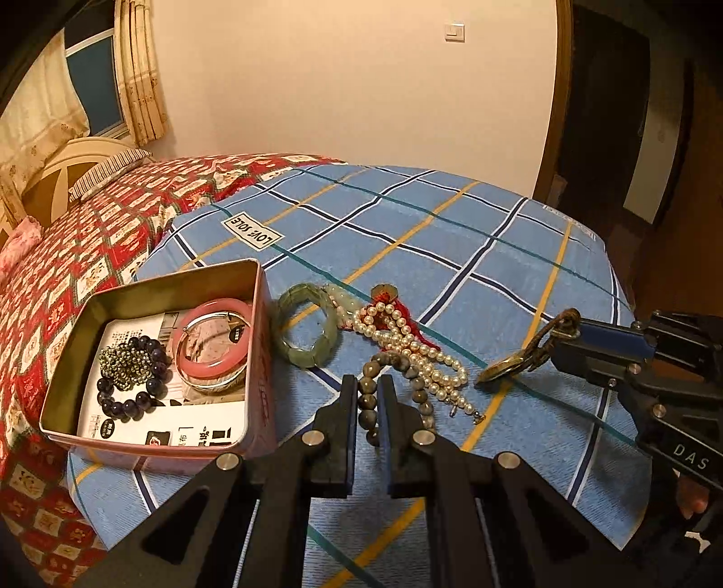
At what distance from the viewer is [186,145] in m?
1.66

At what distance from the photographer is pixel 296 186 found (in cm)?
38.5

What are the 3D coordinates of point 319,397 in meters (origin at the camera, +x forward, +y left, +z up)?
(0.173, 0.029, -0.055)

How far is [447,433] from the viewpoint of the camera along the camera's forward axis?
0.15 metres

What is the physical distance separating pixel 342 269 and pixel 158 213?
405 millimetres

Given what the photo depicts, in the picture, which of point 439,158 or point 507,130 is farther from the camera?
point 439,158

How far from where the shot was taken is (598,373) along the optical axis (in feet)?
0.31

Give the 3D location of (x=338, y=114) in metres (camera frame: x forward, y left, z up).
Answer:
(1.236, 0.143, 1.079)

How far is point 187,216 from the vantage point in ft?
1.06

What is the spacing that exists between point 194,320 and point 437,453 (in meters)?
0.22

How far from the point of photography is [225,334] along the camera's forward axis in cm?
20.8

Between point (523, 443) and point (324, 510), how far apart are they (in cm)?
12.5

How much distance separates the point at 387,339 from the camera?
191mm

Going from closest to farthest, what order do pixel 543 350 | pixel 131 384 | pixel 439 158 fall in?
1. pixel 543 350
2. pixel 131 384
3. pixel 439 158

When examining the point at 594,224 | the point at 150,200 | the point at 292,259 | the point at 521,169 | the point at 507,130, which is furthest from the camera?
the point at 594,224

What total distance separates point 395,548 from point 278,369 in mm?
139

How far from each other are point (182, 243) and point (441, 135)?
122.3cm

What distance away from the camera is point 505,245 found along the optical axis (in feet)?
0.89

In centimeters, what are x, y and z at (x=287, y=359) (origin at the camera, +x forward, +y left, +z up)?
(19.3, 5.6, -3.5)

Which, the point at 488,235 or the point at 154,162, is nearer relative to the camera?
the point at 488,235

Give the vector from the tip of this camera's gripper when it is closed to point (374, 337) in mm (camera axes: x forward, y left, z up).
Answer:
(63, -8, 17)

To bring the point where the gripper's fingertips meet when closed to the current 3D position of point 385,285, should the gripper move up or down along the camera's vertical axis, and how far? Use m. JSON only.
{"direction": "up", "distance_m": 0.058}

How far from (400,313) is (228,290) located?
146 millimetres

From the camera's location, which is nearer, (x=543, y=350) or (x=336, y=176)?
(x=543, y=350)

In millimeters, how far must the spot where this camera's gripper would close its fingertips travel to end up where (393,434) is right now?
50

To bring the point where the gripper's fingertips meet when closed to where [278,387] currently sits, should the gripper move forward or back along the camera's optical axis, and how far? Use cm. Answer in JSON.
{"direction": "forward", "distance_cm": 4.7}

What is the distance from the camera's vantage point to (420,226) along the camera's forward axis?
304 millimetres
